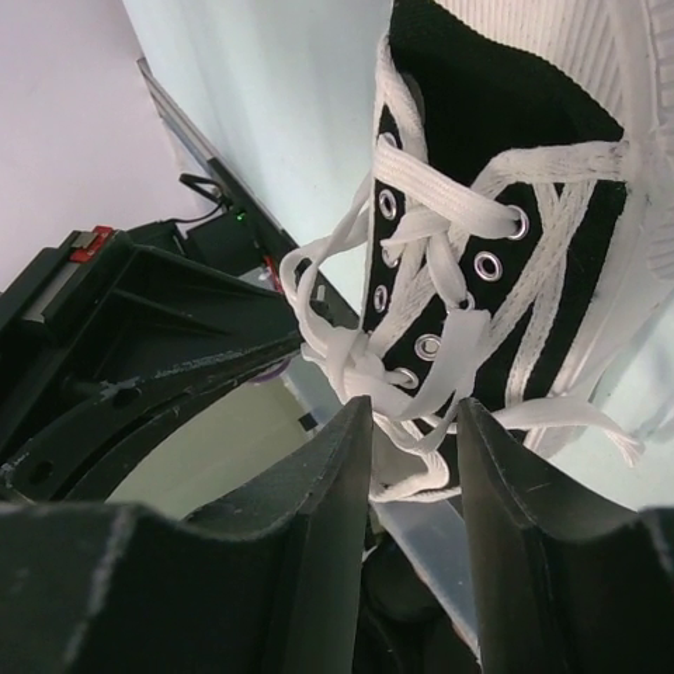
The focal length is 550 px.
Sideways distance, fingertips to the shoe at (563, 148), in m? Looks like 0.031 m to the right.
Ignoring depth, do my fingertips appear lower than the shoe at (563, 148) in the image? Yes.
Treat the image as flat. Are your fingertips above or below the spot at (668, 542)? In the image, the fingertips are above the spot at (668, 542).
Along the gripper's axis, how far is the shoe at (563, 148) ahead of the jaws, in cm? Around 2.1 cm forward.
